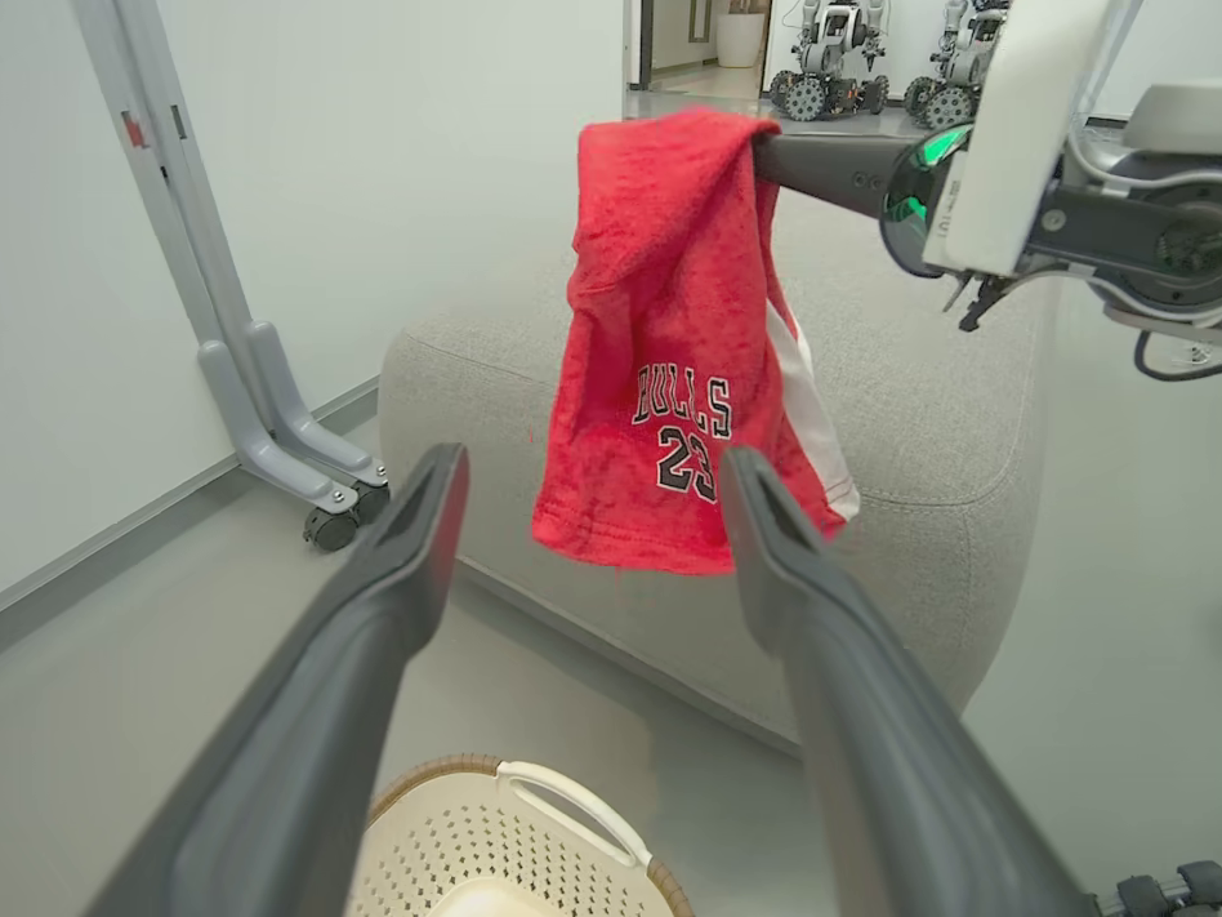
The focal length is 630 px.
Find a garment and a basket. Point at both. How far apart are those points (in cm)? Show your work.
Garment: at (685, 383), depth ≈ 26.2 cm
Basket: at (478, 850), depth ≈ 46.2 cm
Gap in the image plane ≈ 35.0 cm
Depth gap = 46.2 - 26.2 = 20.0 cm
Distance = √(gap in the image plane² + depth gap²) = √(35.0² + 20.0²) = 40.3 cm
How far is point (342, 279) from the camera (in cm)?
90.6
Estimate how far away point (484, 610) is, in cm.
72.3
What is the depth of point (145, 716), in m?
0.616
